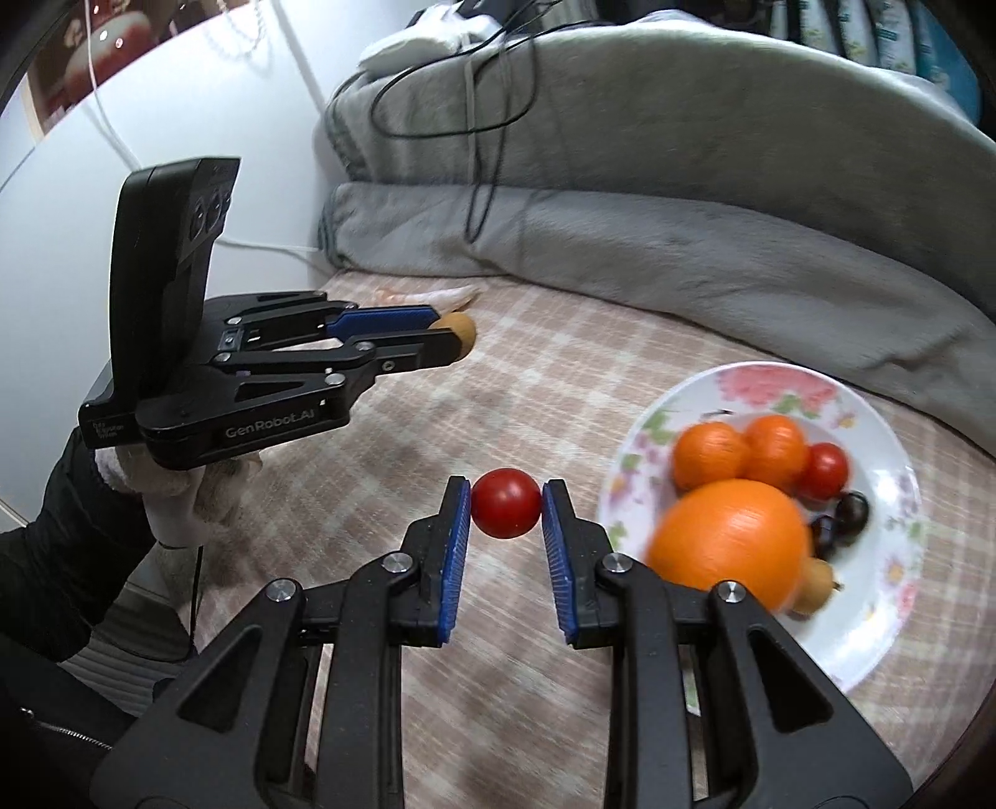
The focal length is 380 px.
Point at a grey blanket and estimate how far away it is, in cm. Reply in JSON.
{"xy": [821, 302], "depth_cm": 18.0}
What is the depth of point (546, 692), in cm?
13.6
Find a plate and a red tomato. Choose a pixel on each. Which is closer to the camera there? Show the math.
Plate: at (821, 400), depth ≈ 15.6 cm
Red tomato: at (506, 501), depth ≈ 12.2 cm
Comparison: 12.2 < 15.6
Closer: red tomato
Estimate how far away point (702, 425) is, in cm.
15.5
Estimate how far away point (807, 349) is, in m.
0.192
